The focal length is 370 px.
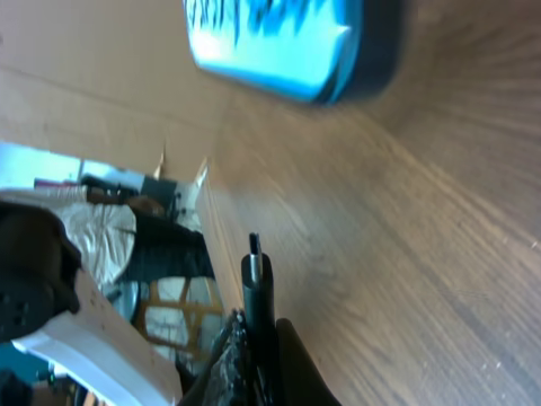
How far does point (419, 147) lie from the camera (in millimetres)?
350

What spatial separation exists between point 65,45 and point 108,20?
0.301 feet

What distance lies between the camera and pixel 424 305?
0.316m

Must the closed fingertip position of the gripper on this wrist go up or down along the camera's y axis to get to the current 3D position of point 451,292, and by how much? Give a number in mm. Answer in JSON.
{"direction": "down", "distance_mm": 39}

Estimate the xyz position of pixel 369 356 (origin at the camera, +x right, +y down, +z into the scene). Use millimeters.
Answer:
(97, 151, 359)

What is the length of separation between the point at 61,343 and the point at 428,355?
0.300m

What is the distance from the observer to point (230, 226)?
721mm

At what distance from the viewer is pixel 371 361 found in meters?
0.357

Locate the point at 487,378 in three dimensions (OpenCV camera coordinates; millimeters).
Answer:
(156, 126, 261)

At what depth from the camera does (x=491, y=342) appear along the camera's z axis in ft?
0.861

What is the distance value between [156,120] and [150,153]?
0.083m

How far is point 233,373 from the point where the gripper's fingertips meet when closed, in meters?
0.033

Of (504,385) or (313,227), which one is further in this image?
(313,227)

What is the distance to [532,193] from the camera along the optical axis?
0.256 meters

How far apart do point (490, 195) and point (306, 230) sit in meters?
0.248

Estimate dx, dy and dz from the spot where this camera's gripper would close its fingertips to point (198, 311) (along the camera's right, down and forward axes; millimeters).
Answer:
(-427, 615, 2093)

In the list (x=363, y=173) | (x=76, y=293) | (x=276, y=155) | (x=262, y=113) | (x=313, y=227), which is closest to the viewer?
(x=76, y=293)

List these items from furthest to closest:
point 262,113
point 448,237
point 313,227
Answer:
1. point 262,113
2. point 313,227
3. point 448,237

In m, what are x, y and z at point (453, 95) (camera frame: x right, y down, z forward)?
(0.164, -0.097, 0.326)

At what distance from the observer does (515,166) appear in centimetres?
26.9

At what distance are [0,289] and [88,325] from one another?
0.263 feet

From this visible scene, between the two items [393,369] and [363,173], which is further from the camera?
[363,173]

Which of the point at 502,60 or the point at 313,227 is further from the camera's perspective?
the point at 313,227

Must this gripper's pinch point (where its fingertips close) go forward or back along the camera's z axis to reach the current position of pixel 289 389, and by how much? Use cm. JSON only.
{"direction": "back", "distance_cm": 3.6}

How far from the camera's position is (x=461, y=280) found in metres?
0.291

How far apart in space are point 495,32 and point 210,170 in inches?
26.94

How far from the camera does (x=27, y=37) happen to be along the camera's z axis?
25.31 inches
